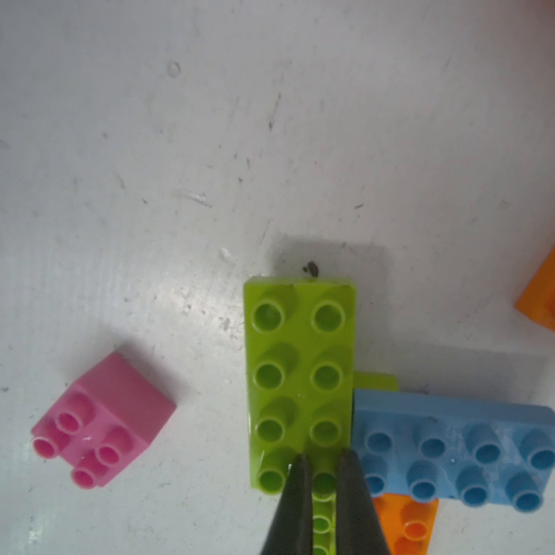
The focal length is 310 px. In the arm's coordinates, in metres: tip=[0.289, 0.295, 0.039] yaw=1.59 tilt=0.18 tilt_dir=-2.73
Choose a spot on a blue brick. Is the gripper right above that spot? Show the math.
Blue brick: pixel (459, 447)
Going straight down, the gripper lands at: (307, 463)
Error right in the picture: about 0.046 m
Error up in the picture: about 0.006 m
Picture right, in the arm's axes = (cos(yaw), sin(yaw)) = (cos(1.59), sin(1.59)) = (-0.019, 1.000)
Picture up, in the arm's axes = (-sin(yaw), cos(yaw)) = (-1.000, -0.019)
Move = error right * picture right + error up * picture up = 0.046 * (-0.019, 1.000) + 0.006 * (-1.000, -0.019) = (-0.007, 0.046) m
Target = tip + move = (0.289, 0.295) + (-0.007, 0.046) = (0.282, 0.341) m
Distance to move = sqrt((-0.007)^2 + 0.046^2) = 0.047 m
Lined up (within 0.02 m)? 0.047 >= 0.02, so no
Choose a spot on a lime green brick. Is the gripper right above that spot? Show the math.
Lime green brick: pixel (298, 375)
Going straight down, the gripper lands at: (307, 463)
Error right in the picture: about -0.002 m
Error up in the picture: about 0.029 m
Picture right, in the arm's axes = (cos(yaw), sin(yaw)) = (cos(1.59), sin(1.59)) = (-0.019, 1.000)
Picture up, in the arm's axes = (-sin(yaw), cos(yaw)) = (-1.000, -0.019)
Move = error right * picture right + error up * picture up = -0.002 * (-0.019, 1.000) + 0.029 * (-1.000, -0.019) = (-0.029, -0.003) m
Target = tip + move = (0.289, 0.295) + (-0.029, -0.003) = (0.260, 0.292) m
Distance to move = sqrt((-0.029)^2 + (-0.003)^2) = 0.029 m
Lined up (within 0.02 m)? 0.029 >= 0.02, so no
